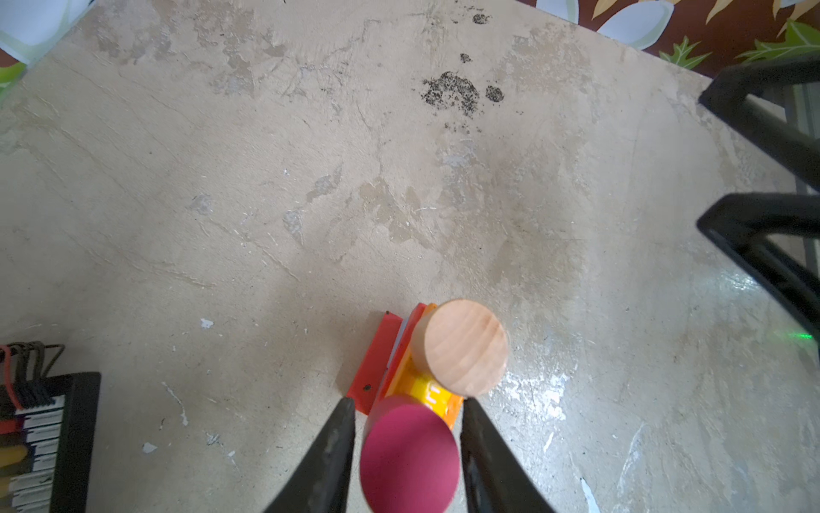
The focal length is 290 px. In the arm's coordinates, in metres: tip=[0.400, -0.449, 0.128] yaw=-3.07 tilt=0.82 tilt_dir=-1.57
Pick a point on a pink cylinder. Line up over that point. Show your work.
Pink cylinder: at (408, 458)
Spot straight below the gripper: (405, 419)
Gap right in the picture ≈ -0.001 m
Gap up in the picture ≈ -0.008 m
Picture right, in the arm's axes = (cos(yaw), sin(yaw)) = (cos(-3.07), sin(-3.07)) = (-0.997, -0.072)
Picture up, in the arm's axes = (-sin(yaw), cos(yaw)) = (0.072, -0.997)
Move = gap right × picture right + gap up × picture up = -0.001 × (-0.997, -0.072) + (-0.008) × (0.072, -0.997) = (0.000, 0.008) m
Goal = tip + move = (0.400, -0.449) + (0.000, 0.008) = (0.400, -0.441) m
Distance to move = √(0.000² + 0.008²) = 0.008 m
Lined up before the move (within 0.02 m)? 0.008 < 0.02, so yes
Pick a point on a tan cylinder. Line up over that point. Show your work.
Tan cylinder: at (464, 347)
Spot straight below the gripper: (405, 419)
Gap right in the picture ≈ 0.019 m
Gap up in the picture ≈ 0.021 m
Picture right, in the arm's axes = (cos(yaw), sin(yaw)) = (cos(-3.07), sin(-3.07)) = (-0.997, -0.072)
Picture up, in the arm's axes = (-sin(yaw), cos(yaw)) = (0.072, -0.997)
Move = gap right × picture right + gap up × picture up = 0.019 × (-0.997, -0.072) + 0.021 × (0.072, -0.997) = (-0.017, -0.022) m
Goal = tip + move = (0.400, -0.449) + (-0.017, -0.022) = (0.383, -0.471) m
Distance to move = √((-0.017)² + (-0.022)²) = 0.028 m
Lined up before the move (within 0.02 m)? 0.028 ≥ 0.02, so no
